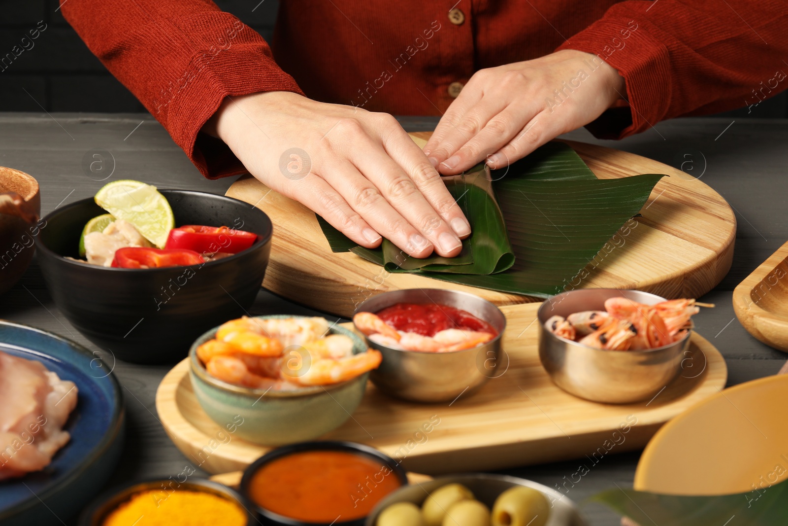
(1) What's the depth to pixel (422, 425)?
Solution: approx. 62.0 centimeters
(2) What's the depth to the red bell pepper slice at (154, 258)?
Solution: approx. 67.8 centimeters
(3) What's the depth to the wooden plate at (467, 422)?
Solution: approx. 62.2 centimeters
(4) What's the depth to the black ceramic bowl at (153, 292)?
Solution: approx. 64.9 centimeters
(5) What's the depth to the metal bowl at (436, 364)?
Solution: approx. 61.3 centimeters
